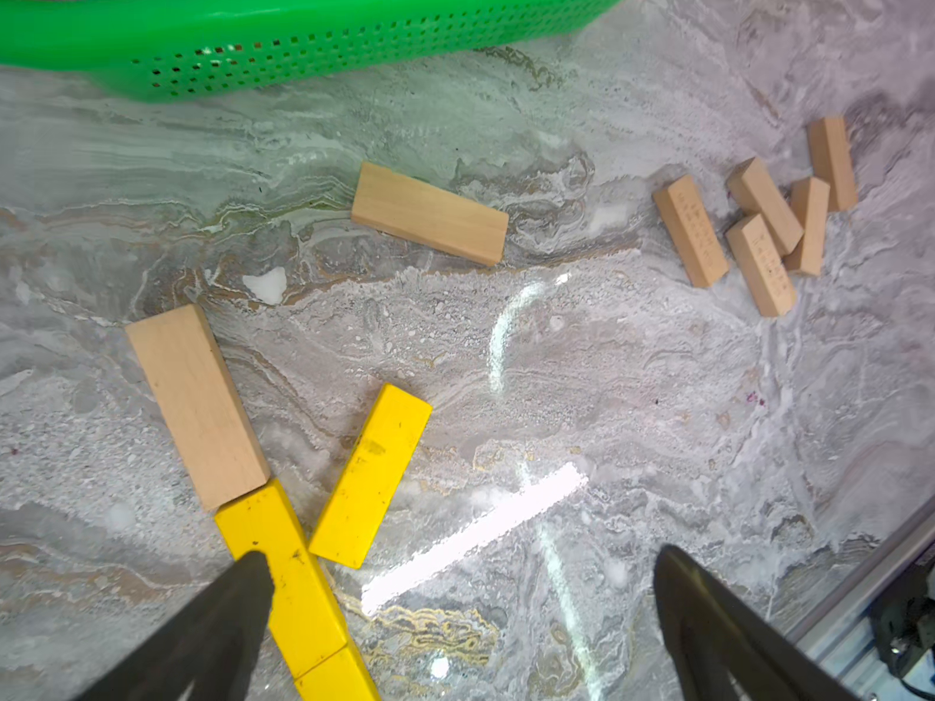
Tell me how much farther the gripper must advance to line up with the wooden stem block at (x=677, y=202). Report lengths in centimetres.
23.2

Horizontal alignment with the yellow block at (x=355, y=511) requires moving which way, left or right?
left

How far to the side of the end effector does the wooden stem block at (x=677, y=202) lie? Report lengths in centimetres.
15.3 to the right

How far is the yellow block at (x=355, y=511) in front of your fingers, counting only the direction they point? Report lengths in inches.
3.5

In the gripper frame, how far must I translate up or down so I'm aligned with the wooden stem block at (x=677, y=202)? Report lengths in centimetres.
4.4 up

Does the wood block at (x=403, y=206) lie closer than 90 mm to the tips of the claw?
no

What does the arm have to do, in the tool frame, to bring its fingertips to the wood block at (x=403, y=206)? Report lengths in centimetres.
3.3 to the left, then 5.1 up, then 16.6 forward

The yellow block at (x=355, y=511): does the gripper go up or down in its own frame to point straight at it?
down

